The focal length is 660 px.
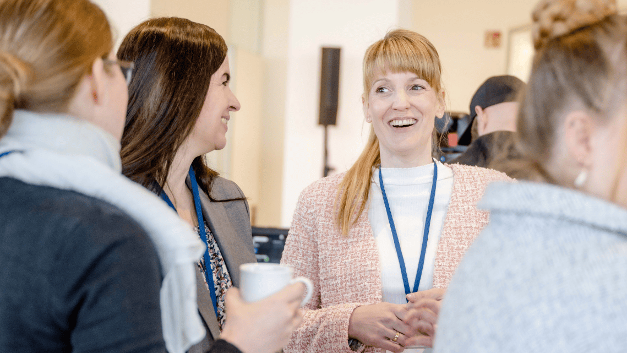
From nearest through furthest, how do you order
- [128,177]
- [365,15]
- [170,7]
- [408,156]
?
[128,177] → [408,156] → [365,15] → [170,7]

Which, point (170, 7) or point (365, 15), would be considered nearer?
point (365, 15)

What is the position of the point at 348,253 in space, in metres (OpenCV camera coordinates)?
(0.09, 0.20, 1.68)

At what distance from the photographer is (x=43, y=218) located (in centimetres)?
88

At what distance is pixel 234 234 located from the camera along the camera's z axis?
64.9 inches

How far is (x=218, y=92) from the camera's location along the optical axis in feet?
5.32

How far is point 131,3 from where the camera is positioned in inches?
184

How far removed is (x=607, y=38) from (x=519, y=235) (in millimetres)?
306

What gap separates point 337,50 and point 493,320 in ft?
12.7

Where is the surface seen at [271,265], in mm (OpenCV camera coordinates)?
(-68, 147, 1087)

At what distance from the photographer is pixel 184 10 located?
632cm

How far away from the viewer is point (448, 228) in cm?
166

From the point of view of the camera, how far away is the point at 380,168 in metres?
1.83

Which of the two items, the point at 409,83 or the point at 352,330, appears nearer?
the point at 352,330

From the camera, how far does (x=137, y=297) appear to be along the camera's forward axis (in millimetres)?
850

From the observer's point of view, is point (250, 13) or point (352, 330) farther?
point (250, 13)

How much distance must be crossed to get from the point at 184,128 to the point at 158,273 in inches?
26.5

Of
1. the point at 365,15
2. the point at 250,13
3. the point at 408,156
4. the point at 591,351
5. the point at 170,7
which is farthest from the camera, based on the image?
the point at 250,13

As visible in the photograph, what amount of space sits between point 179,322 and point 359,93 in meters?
3.93

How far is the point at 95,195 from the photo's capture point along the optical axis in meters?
0.92

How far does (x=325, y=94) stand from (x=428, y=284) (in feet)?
10.2

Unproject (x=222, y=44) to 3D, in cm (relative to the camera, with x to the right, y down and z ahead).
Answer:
(-22, -32, 163)

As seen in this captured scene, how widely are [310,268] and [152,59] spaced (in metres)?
0.67
